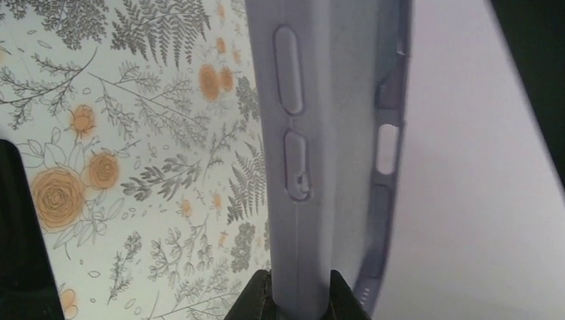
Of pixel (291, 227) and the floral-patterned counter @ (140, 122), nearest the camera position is pixel (291, 227).
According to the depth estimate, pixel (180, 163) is 36.1 centimeters from the camera.
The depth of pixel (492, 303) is 74.9 centimeters.
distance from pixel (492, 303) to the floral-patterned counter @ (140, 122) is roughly 77.0 centimeters
